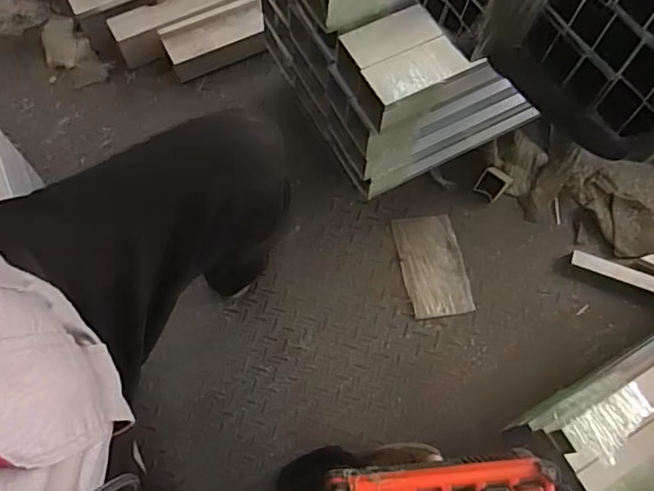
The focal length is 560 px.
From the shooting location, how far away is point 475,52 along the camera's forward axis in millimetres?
471

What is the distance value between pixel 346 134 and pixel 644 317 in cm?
61.9

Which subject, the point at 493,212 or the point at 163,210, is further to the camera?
the point at 493,212

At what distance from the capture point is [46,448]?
0.250 meters

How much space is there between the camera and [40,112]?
1.140 metres

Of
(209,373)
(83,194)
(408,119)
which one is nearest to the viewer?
(83,194)

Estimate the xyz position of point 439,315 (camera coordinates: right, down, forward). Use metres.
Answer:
(0.202, 0.127, 1.007)

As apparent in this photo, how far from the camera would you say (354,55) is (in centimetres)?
80.1

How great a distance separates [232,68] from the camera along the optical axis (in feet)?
3.946

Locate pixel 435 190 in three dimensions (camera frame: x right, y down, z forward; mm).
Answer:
(211, -107, 1090)

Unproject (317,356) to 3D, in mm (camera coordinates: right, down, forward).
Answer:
(-17, 196, 983)

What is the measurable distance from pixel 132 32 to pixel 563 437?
3.544 feet

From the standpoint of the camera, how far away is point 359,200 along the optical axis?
1.077m

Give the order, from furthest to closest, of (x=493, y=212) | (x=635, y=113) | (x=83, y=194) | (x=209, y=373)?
(x=493, y=212) → (x=209, y=373) → (x=83, y=194) → (x=635, y=113)

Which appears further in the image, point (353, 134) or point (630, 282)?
point (630, 282)

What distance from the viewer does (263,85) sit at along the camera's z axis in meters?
1.200

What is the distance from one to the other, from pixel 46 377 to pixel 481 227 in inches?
36.26

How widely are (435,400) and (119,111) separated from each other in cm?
84.3

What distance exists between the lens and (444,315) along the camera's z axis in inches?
39.77

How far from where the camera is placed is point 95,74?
46.75 inches

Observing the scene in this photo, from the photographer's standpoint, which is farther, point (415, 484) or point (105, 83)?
point (105, 83)

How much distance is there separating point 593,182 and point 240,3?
804mm

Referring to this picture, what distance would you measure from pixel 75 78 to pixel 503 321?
1.001 m
